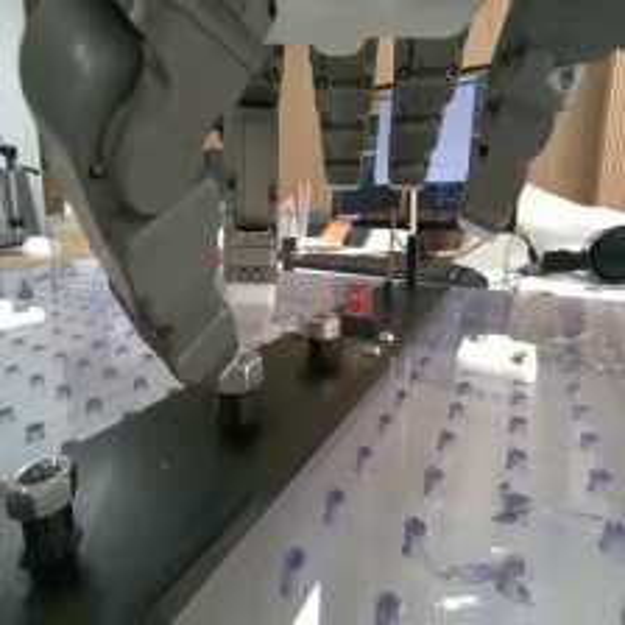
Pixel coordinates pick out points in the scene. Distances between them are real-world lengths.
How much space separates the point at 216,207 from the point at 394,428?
4.08 inches

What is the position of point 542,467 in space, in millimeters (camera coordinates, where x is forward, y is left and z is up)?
(131, -78, -40)

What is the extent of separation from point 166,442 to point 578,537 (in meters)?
0.127

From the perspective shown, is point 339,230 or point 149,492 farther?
point 339,230

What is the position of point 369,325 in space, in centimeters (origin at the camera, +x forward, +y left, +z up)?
(24.8, -3.5, -0.7)

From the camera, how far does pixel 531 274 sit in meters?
0.966

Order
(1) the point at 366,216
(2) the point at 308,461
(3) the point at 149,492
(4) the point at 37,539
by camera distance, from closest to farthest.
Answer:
1. (4) the point at 37,539
2. (3) the point at 149,492
3. (2) the point at 308,461
4. (1) the point at 366,216

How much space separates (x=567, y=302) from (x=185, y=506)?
1.214ft

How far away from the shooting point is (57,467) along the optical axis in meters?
0.091

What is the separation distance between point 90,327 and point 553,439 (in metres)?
0.295

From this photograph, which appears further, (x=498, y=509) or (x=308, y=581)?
(x=498, y=509)

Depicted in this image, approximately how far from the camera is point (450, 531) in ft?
0.345

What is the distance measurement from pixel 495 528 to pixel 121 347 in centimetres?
22.5

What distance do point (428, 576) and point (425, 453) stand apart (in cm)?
4.9

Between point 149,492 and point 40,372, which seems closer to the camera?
point 149,492

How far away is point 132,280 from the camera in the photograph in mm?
73

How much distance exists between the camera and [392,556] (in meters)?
0.098

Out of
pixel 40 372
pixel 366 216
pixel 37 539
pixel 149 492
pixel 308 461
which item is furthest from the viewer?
pixel 366 216

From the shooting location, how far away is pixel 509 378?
19.7 centimetres

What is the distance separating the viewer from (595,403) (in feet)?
0.568

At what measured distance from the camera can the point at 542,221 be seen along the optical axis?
97.1 centimetres

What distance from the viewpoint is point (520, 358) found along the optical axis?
0.198m

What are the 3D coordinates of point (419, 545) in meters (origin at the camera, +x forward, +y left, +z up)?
(0.101, -0.028, -0.047)
